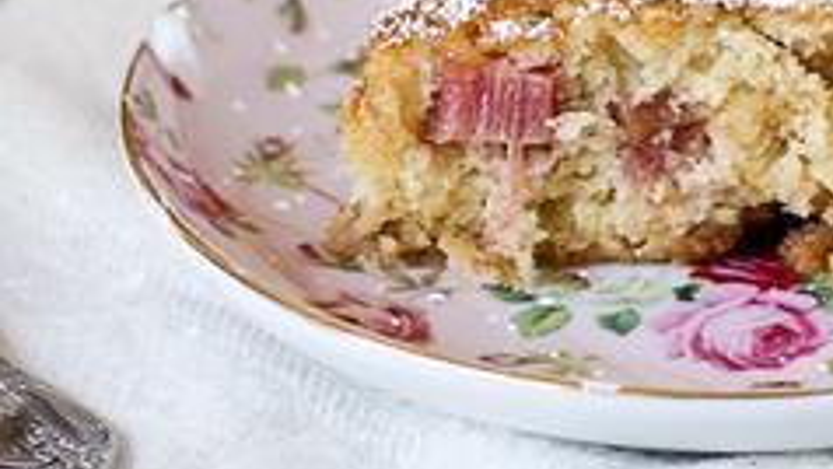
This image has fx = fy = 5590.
Q: I want to know how far the slice of cake at 813,82 is from the camera.
[A] 1506 mm
[B] 2190 mm
[C] 713 mm
[D] 1036 mm
A: C
Q: Whats the length of the diced rhubarb piece at 491,103
Report lengths in mm. A rough figure will do.
A: 17 mm
